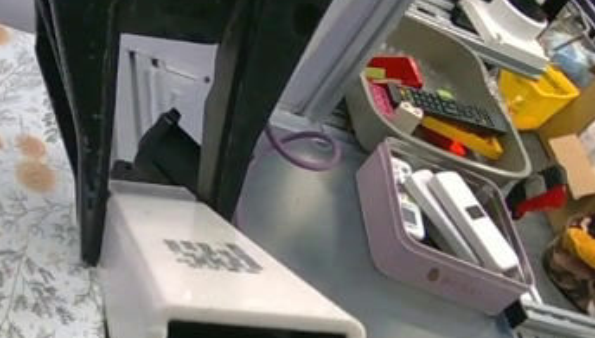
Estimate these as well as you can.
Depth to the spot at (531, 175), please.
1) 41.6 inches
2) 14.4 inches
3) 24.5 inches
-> 1
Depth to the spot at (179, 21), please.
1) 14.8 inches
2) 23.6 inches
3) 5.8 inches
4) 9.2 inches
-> 4
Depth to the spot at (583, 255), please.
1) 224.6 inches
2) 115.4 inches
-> 2
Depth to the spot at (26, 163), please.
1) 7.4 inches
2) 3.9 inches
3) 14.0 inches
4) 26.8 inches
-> 4
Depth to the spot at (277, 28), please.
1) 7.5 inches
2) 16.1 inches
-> 1
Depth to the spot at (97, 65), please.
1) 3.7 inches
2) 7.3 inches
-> 2
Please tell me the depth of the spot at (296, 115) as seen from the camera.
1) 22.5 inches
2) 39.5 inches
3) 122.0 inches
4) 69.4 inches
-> 2
